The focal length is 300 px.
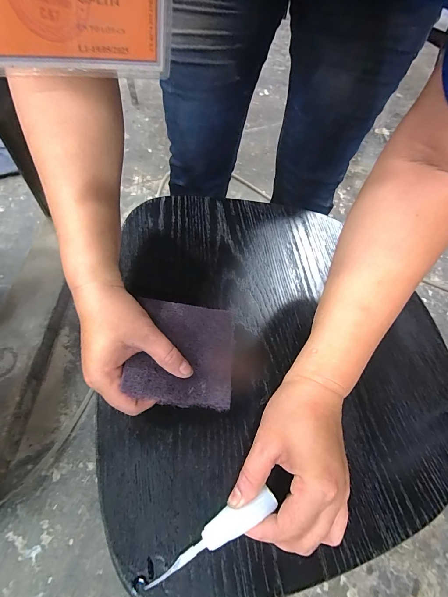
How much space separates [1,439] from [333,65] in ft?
2.70

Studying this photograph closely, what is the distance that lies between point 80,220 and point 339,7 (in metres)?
0.42

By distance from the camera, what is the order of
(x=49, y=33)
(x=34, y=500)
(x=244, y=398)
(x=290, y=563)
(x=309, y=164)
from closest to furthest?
(x=49, y=33)
(x=290, y=563)
(x=244, y=398)
(x=309, y=164)
(x=34, y=500)

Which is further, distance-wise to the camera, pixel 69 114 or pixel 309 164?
pixel 309 164

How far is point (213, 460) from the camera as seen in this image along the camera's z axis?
0.27 meters

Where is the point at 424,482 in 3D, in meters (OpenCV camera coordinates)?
(0.189, 0.174, 0.280)

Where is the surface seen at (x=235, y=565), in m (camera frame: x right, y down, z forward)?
(0.009, 0.204, 0.227)

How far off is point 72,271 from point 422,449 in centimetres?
37.7

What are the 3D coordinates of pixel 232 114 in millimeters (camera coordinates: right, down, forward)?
(13, -296, 478)

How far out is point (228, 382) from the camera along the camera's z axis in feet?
0.93

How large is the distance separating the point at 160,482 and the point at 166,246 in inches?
10.38

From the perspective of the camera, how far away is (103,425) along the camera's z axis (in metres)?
0.27

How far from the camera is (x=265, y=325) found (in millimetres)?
355

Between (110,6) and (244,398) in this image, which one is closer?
(110,6)

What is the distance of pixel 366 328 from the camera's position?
24.4cm

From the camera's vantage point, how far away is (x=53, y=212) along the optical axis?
0.27 m

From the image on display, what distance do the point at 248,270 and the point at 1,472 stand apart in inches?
23.43

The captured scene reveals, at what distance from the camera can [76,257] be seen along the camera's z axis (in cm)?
25.3

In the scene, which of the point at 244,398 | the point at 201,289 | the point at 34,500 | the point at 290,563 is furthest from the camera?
the point at 34,500

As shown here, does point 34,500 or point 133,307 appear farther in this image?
point 34,500

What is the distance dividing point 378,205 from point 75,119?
0.891 ft

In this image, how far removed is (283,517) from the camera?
8.12 inches

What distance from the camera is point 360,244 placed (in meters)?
0.26
